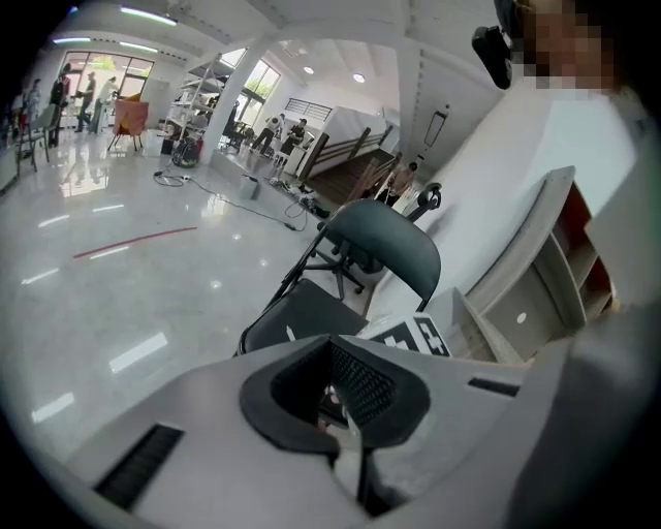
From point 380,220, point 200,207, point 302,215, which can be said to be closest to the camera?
point 380,220

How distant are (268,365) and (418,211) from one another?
118.2 cm

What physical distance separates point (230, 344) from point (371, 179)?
12.105 ft

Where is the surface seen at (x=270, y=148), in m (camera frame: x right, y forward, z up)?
(-1.422, 3.169, 2.814)

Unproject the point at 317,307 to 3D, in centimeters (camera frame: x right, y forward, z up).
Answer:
(-3.6, 51.6, -15.1)

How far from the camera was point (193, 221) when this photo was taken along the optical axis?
41.64 inches

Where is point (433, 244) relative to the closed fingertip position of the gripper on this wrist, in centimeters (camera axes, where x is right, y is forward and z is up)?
(36.5, 38.0, 12.0)

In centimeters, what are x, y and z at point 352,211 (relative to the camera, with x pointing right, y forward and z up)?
(8.1, 49.9, 17.3)

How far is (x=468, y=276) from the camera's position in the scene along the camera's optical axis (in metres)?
0.455

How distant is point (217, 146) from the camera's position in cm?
197.3

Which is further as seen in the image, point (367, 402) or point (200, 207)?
point (200, 207)

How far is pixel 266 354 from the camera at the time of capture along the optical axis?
0.075 m

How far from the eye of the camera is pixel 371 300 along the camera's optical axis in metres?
1.473

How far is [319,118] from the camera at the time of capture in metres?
3.010

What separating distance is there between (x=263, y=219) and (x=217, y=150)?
1.910 metres

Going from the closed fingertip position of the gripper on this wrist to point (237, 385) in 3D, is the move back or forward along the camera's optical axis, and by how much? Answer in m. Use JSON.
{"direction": "back", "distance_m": 0.062}

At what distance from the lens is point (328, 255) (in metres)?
1.546

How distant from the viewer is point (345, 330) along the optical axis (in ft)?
1.619

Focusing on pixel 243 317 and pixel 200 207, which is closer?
pixel 243 317

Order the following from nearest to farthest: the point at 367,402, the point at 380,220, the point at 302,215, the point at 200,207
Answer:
the point at 367,402, the point at 380,220, the point at 200,207, the point at 302,215

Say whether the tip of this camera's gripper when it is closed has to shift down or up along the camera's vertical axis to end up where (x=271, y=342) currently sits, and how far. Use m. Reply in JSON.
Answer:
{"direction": "down", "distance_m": 0.133}

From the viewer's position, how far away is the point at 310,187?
3.557 meters

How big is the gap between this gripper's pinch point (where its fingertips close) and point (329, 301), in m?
0.478

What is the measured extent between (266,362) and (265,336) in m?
0.316

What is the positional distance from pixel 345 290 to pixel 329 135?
392.3 centimetres

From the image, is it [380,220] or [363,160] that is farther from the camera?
[363,160]

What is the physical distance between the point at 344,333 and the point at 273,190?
1.957 m
